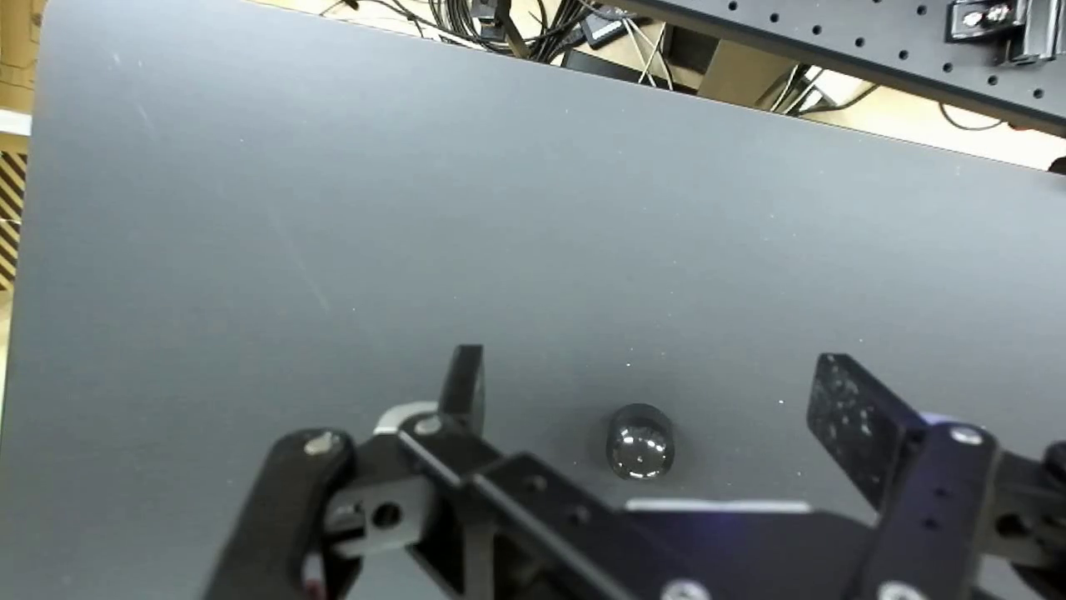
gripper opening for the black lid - 50 millimetres
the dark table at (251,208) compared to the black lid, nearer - the black lid
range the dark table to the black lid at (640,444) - 381 millimetres
